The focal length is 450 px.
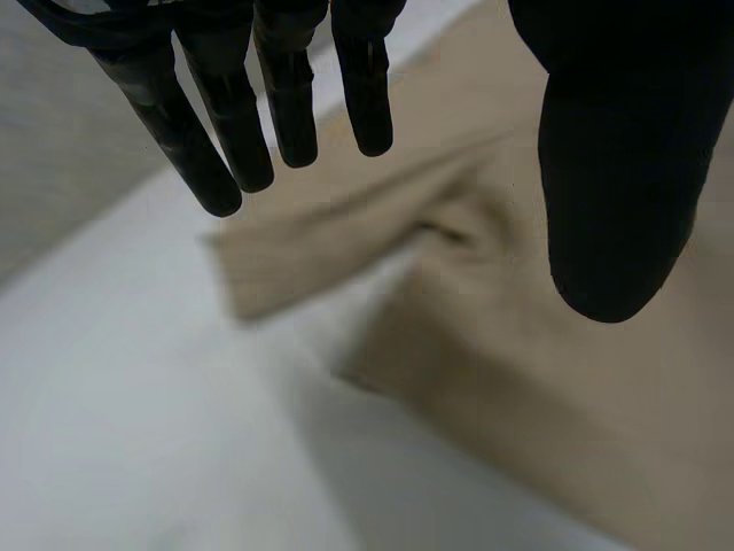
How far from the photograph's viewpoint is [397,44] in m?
0.617

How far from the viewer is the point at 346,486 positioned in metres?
0.266

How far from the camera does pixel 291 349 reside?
1.137 ft

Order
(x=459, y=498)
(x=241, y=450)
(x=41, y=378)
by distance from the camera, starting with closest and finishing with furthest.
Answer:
(x=459, y=498) < (x=241, y=450) < (x=41, y=378)

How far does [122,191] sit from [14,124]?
0.143 m

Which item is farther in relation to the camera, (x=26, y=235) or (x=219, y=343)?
(x=26, y=235)

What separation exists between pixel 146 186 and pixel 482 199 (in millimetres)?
528

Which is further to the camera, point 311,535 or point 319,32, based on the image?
point 319,32

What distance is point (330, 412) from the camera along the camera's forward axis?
0.301 metres

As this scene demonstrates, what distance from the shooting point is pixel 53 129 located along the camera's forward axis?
1.927 feet

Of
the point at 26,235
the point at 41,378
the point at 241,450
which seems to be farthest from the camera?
the point at 26,235

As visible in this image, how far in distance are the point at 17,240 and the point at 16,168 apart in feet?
0.328

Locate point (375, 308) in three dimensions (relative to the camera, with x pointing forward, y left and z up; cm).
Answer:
(33.9, -0.6, -2.2)

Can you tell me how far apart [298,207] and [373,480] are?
0.287 m

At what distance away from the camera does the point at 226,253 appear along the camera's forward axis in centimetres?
46.4

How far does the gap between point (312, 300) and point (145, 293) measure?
0.223 m

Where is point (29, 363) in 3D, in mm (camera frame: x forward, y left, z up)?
(491, 373, -92)

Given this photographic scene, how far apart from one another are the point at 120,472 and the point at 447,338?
0.889 ft

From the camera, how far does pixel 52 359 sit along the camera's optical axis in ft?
1.563

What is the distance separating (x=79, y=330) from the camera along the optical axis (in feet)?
1.609

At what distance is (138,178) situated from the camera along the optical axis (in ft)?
2.174

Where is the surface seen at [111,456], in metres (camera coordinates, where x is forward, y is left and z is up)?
(0.359, 0.206, -0.142)

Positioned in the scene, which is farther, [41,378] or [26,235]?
[26,235]
